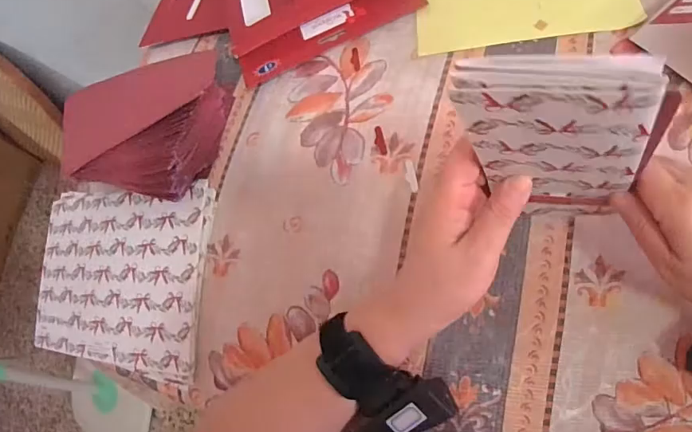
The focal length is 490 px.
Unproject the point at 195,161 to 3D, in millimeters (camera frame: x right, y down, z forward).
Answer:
(-140, -47, 437)

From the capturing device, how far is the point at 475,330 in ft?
1.104

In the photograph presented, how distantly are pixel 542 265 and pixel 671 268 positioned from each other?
107 millimetres

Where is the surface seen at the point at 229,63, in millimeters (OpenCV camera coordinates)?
(-135, -162, 514)

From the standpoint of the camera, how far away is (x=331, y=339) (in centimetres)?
30.7

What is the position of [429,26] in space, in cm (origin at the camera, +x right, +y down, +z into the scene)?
(7.3, -17.6, 42.9)

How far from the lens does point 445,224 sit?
10.93 inches

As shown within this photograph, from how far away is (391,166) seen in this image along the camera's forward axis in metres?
0.399

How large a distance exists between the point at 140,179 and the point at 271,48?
0.185 m

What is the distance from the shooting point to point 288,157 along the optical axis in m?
0.439

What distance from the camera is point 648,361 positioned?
0.283m

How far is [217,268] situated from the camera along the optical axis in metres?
0.429

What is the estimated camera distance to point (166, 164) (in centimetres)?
40.1

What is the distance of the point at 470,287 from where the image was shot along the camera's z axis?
277 millimetres
